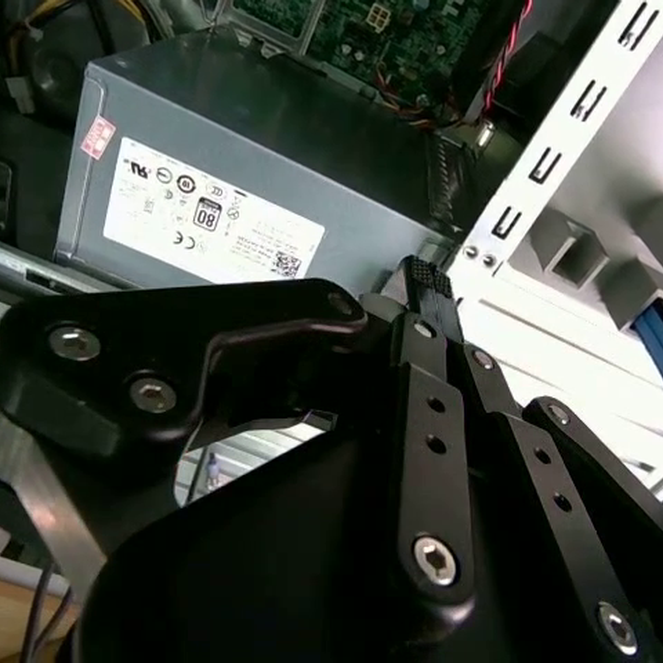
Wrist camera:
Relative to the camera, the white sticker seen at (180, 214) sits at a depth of 21 cm.
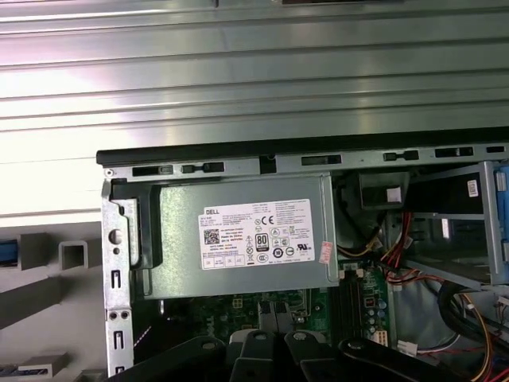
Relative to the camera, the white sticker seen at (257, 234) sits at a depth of 22 cm.
